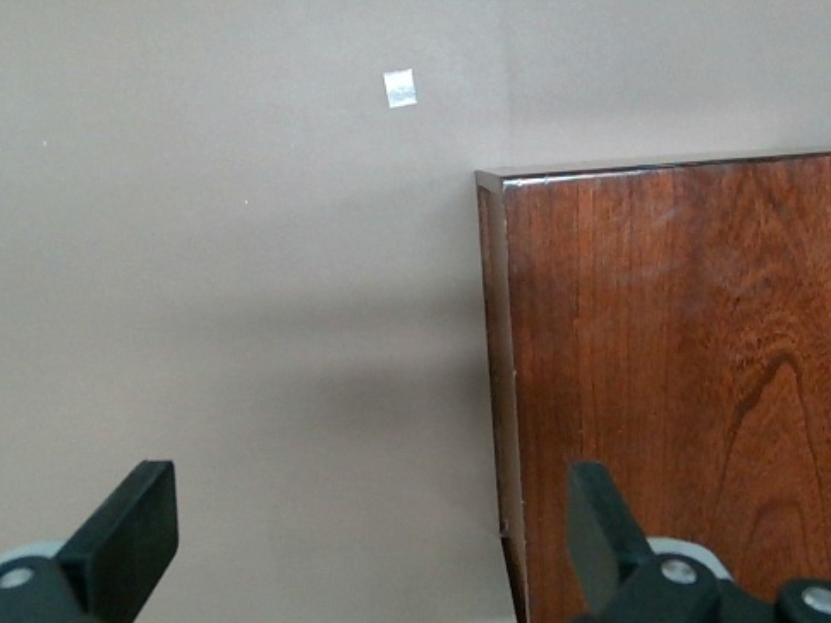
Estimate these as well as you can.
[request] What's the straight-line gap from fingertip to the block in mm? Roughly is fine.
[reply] about 287 millimeters
